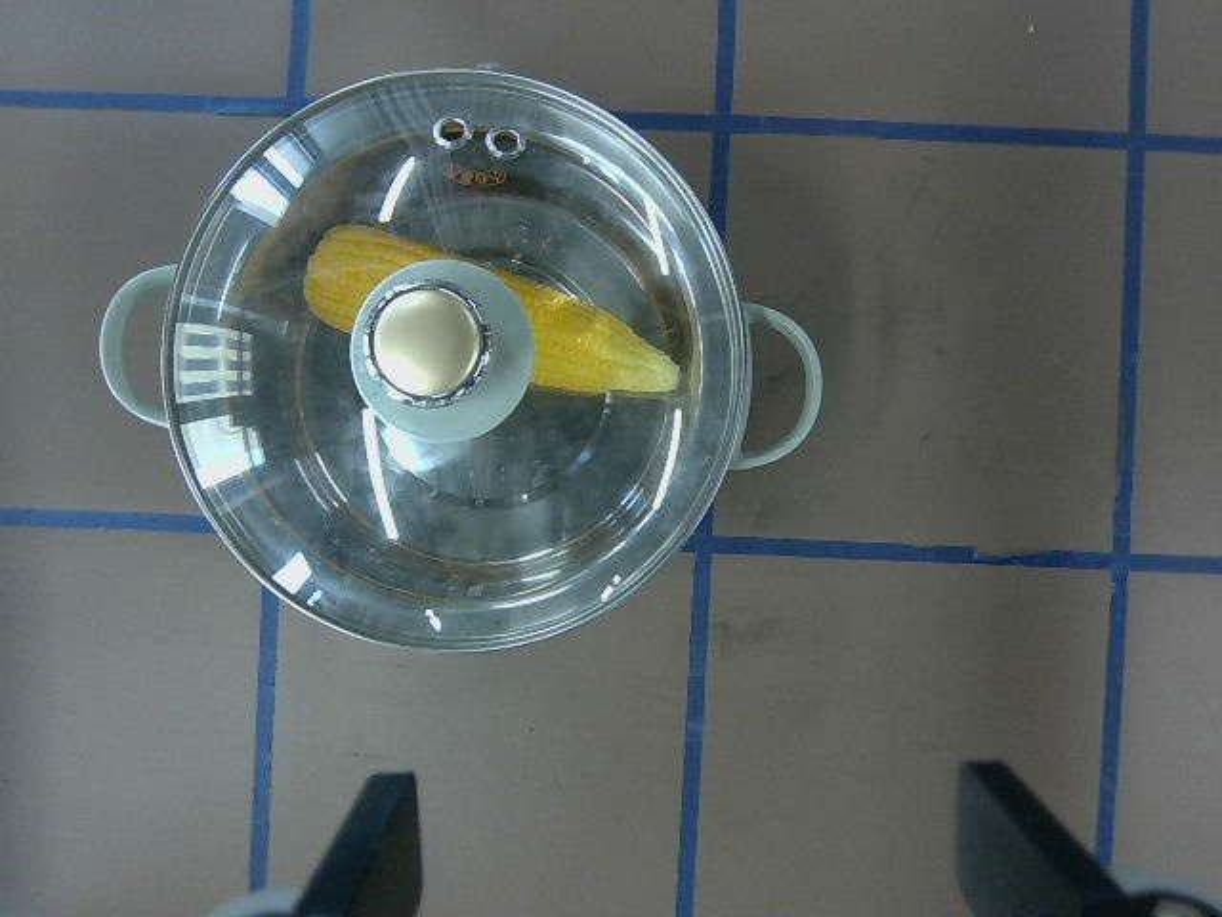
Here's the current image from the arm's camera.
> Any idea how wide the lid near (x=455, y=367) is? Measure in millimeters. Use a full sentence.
Width-wise, the lid near (x=455, y=367) comes in at 243 millimeters.
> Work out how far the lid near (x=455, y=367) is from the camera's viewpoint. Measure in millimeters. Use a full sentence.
The z-distance from the camera to the lid near (x=455, y=367) is 305 millimeters.
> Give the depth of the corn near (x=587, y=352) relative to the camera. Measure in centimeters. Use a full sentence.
From where the picture was taken, the corn near (x=587, y=352) is about 41.2 centimeters away.
